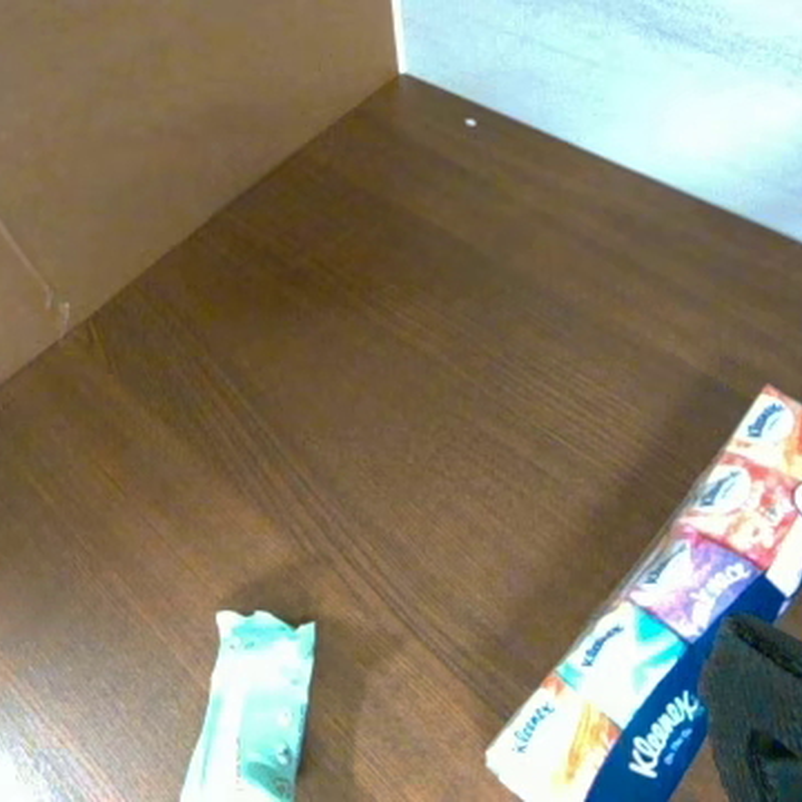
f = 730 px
lateral correction for the pale green packet at (252, 731) ... left
remaining end effector advance to the pale green packet at (252, 731) ... 19.6 centimeters
Image up/down needed from the tool axis for the pale green packet at (252, 731) ... down
